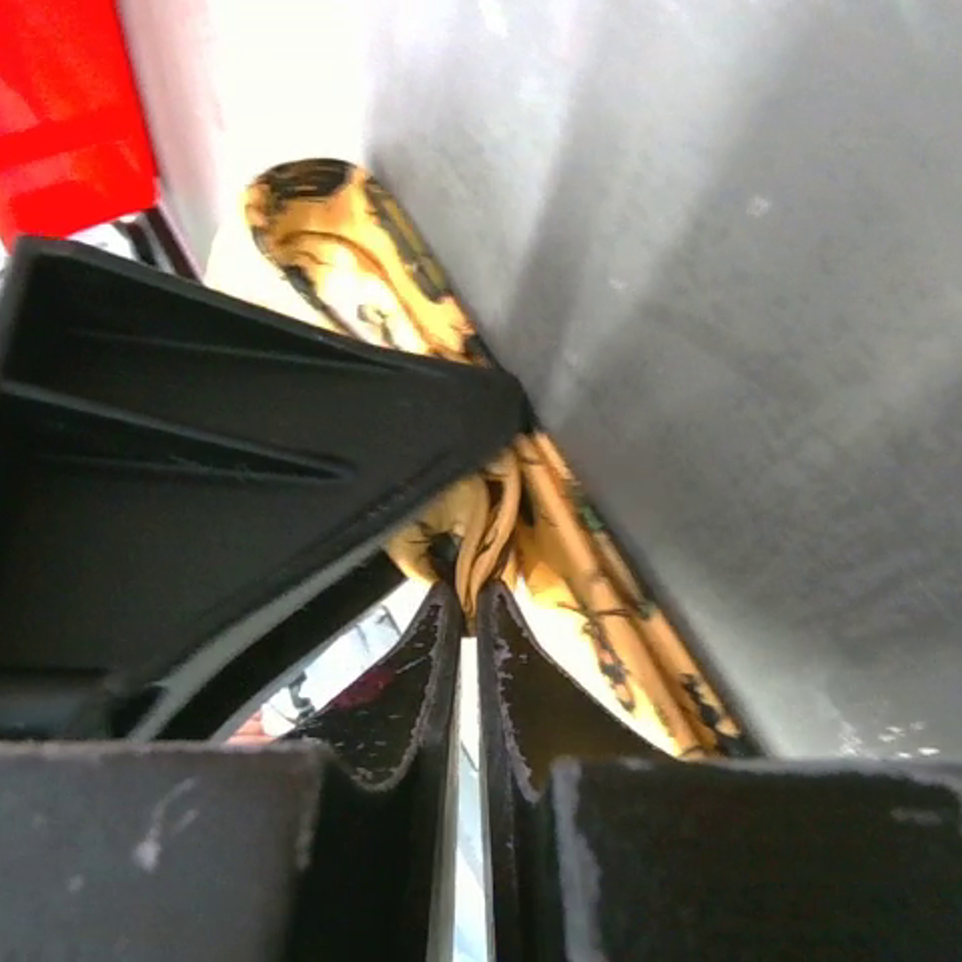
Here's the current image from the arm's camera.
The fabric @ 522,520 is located 18 mm from the end effector's fingertips.
